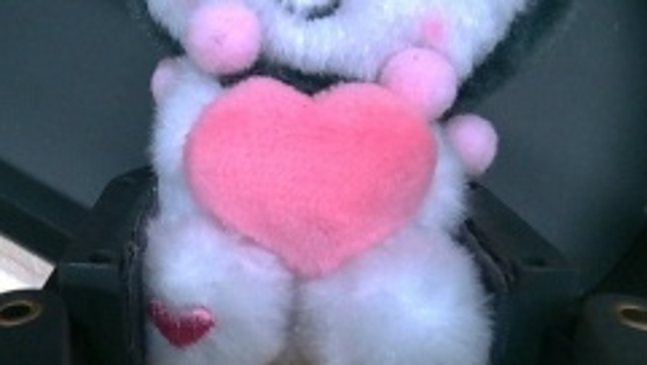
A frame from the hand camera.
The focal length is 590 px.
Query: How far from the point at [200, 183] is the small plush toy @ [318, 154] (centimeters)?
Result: 1.5 centimeters
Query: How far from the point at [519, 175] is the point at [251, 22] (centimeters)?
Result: 10.0 centimeters
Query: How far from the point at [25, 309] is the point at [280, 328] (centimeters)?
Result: 3.2 centimeters
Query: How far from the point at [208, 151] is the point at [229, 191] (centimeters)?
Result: 0.5 centimeters
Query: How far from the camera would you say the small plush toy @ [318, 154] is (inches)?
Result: 2.6 inches
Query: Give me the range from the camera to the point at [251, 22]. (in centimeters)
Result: 6.6 centimeters
